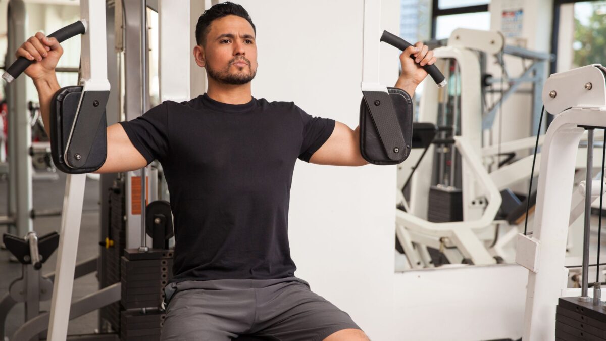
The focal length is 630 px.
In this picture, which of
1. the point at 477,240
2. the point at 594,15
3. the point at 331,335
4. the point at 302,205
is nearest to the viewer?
the point at 331,335

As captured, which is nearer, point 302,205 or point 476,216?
point 302,205

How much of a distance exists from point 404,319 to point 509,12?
528 cm

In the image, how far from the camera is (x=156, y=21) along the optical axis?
2.98 metres

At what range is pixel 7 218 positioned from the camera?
14.5ft

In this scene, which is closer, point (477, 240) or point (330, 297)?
point (330, 297)

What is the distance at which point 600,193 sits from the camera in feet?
5.86

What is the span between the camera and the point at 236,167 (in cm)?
158

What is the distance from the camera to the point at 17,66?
4.29 feet

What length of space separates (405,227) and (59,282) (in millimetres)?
2221

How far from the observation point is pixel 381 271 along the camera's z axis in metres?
2.52

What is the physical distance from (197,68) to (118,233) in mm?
963

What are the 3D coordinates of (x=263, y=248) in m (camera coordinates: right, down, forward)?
(-0.10, 0.20, 1.60)

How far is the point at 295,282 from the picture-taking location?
1651mm

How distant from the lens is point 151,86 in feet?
11.5

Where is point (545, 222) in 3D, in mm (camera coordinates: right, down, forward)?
(736, 158, 1909)

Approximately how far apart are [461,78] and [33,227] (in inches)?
161

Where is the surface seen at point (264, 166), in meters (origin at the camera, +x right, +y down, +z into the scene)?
(-0.10, -0.01, 1.61)

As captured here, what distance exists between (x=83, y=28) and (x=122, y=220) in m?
1.53

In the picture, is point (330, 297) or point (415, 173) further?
point (415, 173)

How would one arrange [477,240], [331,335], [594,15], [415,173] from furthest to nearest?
[594,15], [415,173], [477,240], [331,335]

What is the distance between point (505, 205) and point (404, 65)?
3.28 m

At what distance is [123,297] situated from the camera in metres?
2.25
